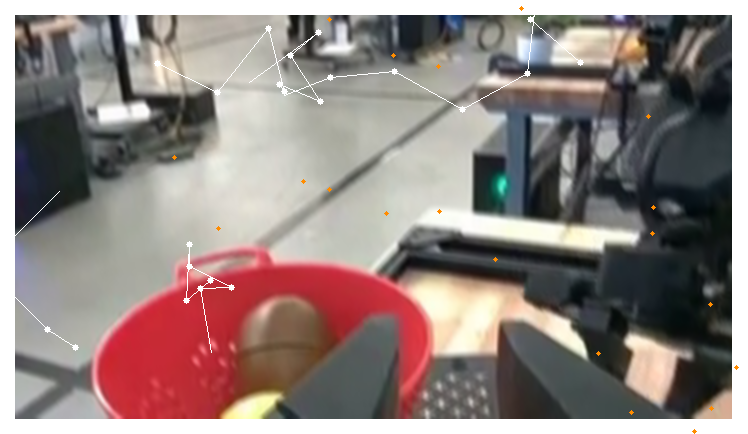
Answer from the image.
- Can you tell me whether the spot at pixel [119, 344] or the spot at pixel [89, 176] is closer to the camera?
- The spot at pixel [119, 344]
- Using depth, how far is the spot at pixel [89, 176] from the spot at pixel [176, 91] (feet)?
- About 4.9 ft
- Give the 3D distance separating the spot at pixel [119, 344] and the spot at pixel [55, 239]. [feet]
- About 10.8 ft
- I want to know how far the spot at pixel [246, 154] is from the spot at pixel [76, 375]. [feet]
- About 7.4 ft
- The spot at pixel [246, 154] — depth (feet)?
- About 14.3 ft
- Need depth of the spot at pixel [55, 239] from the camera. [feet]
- About 10.9 ft
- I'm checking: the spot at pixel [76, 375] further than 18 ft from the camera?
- No
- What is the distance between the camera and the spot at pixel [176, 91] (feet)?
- About 16.9 ft
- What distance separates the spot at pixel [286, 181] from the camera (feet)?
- About 12.7 ft
